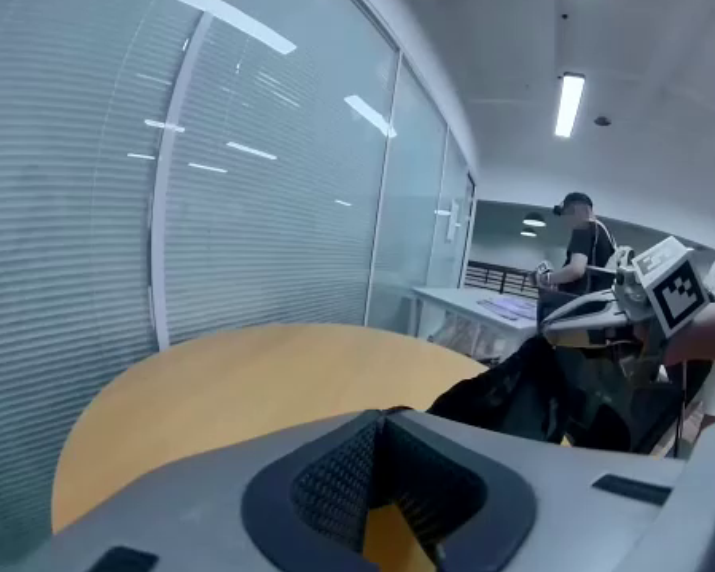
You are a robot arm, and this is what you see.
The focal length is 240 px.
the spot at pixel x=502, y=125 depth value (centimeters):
306
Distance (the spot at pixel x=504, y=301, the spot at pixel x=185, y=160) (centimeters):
217
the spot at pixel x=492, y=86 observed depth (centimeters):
235
